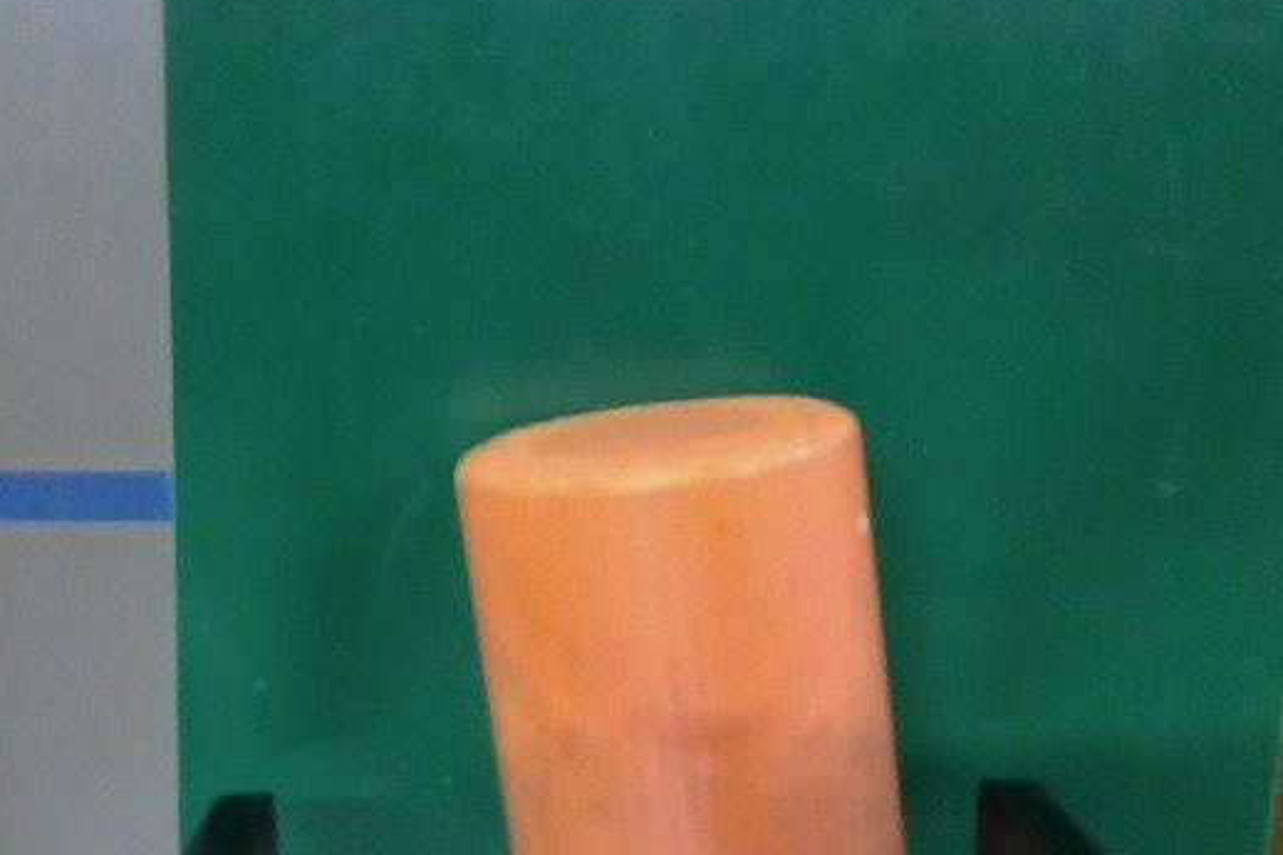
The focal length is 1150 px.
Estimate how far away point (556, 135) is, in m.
0.144
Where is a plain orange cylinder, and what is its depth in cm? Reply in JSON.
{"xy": [692, 670], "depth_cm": 12.4}
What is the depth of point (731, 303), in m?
0.147
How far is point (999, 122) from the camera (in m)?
0.143
